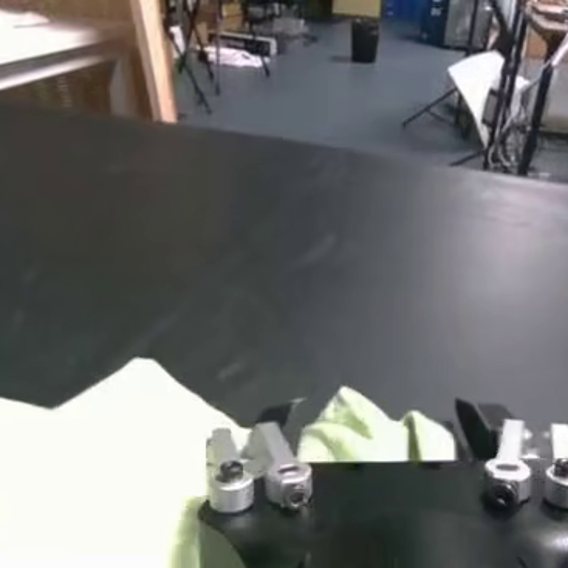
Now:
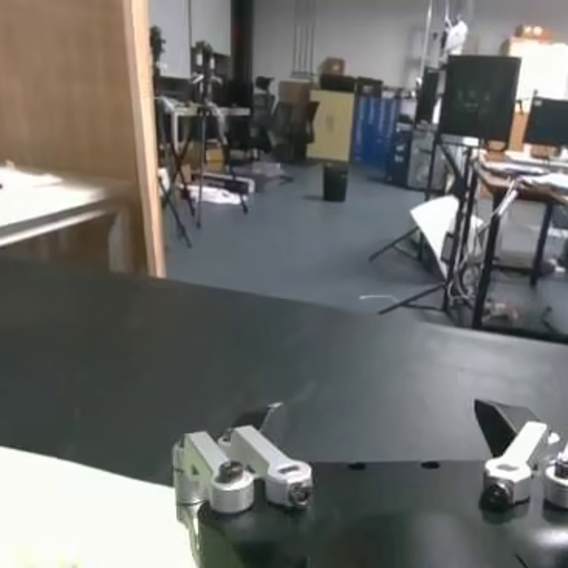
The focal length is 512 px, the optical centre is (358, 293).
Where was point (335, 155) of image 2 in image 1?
[364, 10]
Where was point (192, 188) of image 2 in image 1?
[209, 49]
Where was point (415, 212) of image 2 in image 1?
[453, 70]
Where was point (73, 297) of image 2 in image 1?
[44, 141]
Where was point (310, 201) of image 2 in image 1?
[337, 63]
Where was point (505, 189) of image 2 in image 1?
[562, 34]
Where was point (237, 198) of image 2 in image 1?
[258, 61]
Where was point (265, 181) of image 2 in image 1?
[288, 41]
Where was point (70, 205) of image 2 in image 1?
[57, 48]
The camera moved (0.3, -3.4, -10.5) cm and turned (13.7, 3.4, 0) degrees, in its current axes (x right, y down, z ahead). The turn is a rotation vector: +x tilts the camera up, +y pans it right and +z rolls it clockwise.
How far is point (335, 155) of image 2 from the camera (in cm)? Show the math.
Same point in image 1: (364, 10)
Lens distortion: small
Corrected for the turn = (364, 10) rotated by (-13.7, -3.4, 0) degrees = (334, 153)
Parallax in y = 153 − 155 = -2 px, too small to triangulate
Estimated depth ≈ 730.2 cm
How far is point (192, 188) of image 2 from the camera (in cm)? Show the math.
Same point in image 1: (209, 49)
Lens distortion: small
Corrected for the turn = (209, 49) rotated by (-13.7, -3.4, 0) degrees = (189, 183)
Parallax in y = 183 − 188 = -5 px, too small to triangulate
Estimated depth ≈ 473.0 cm
